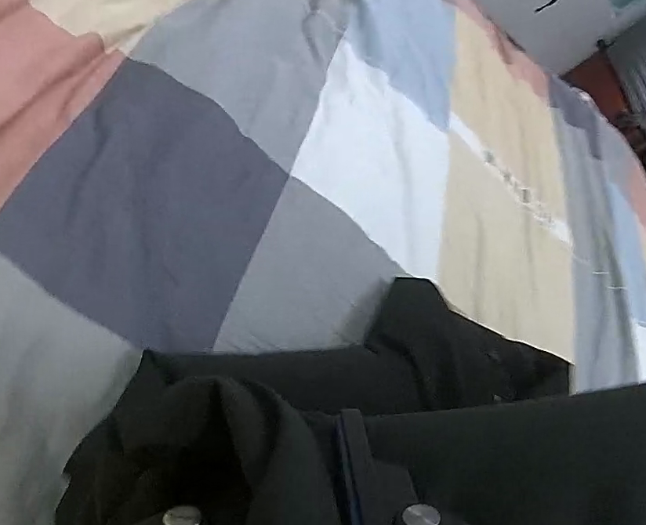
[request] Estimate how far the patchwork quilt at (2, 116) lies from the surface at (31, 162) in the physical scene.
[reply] The surface at (31, 162) and the patchwork quilt at (2, 116) sit about 37 mm from each other.
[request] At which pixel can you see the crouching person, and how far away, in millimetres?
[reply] I don't see a crouching person.
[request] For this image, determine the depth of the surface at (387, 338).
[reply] The surface at (387, 338) sits 305 mm from the camera.
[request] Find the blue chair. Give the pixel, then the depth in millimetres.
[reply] There isn't a blue chair in this view.
